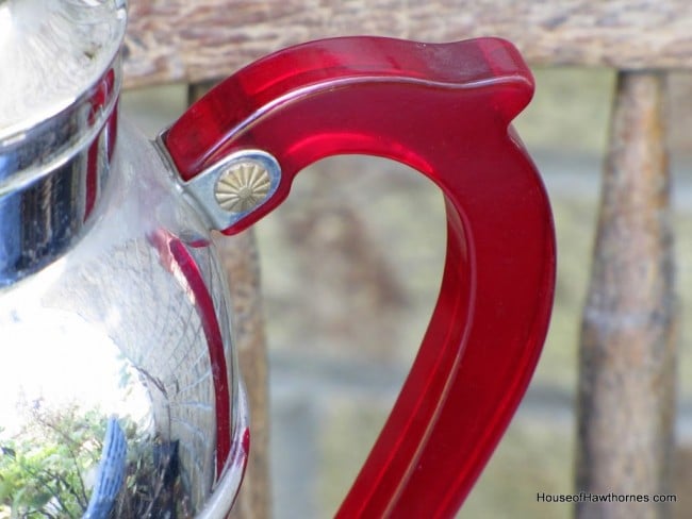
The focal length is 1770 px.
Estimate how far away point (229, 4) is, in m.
0.397
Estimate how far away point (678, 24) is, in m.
0.405
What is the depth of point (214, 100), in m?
0.330
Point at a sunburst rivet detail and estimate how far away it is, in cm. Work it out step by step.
Location: (242, 186)
Endpoints: (217, 202), (267, 171)
Apparent size = sqrt((267 - 217)**2 + (202 - 171)**2) = 59 px
Actual size ~ 1.1 cm
Distance from the camera = focal length * actual size / apparent size = 1770 * 1.1 / 59 = 33.0 cm
